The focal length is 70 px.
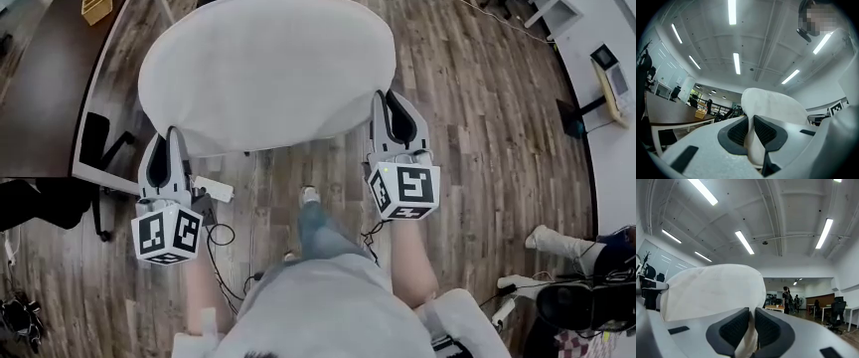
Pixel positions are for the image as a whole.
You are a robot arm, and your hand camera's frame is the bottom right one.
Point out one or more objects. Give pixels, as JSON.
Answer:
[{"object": "cushion", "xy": [711, 290]}]

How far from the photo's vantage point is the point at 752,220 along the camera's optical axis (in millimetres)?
2317

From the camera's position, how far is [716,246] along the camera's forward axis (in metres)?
4.094

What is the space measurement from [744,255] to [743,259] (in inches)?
11.93

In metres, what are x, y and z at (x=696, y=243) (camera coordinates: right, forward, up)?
(-3.105, 3.629, 1.577)

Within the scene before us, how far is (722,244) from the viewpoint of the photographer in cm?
389.4

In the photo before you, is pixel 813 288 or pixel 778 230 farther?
pixel 813 288

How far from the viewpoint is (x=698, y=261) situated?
443.4cm

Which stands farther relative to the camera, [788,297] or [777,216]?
[788,297]

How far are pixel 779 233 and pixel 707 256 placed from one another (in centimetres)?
497.0

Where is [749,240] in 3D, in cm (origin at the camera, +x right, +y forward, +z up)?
(8.0, 326.9, 134.7)

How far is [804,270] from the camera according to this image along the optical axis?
256.8 cm

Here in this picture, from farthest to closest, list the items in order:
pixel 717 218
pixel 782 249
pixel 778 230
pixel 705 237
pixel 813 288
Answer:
1. pixel 813 288
2. pixel 705 237
3. pixel 782 249
4. pixel 717 218
5. pixel 778 230

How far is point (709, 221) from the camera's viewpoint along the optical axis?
2.572 m

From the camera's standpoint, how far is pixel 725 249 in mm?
4346

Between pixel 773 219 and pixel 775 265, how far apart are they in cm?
207.3

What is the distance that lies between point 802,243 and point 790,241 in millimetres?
584

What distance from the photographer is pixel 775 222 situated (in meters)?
2.060
